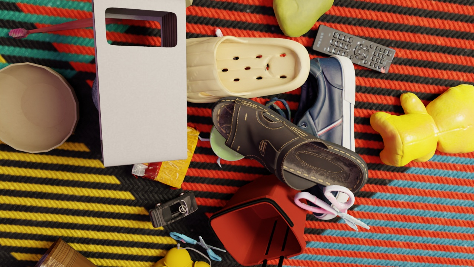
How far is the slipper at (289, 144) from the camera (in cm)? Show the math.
Edge pixels: (211, 110), (360, 188)
Real size parallel to the image plane ≈ 26.4 cm
Apparent size = sqrt((360 - 211)^2 + (188 - 110)^2) = 168 px
Focal length ≈ 340 px
Distance = focal length * real size / apparent size = 340 * 26.4 / 168 = 53.4 cm
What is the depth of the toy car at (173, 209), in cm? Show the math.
Edge pixels: (150, 219), (195, 200)
Real size parallel to the image plane ≈ 9.2 cm
Apparent size = sqrt((195 - 150)^2 + (219 - 200)^2) = 49 px
Distance = focal length * real size / apparent size = 340 * 9.2 / 49 = 63.8 cm
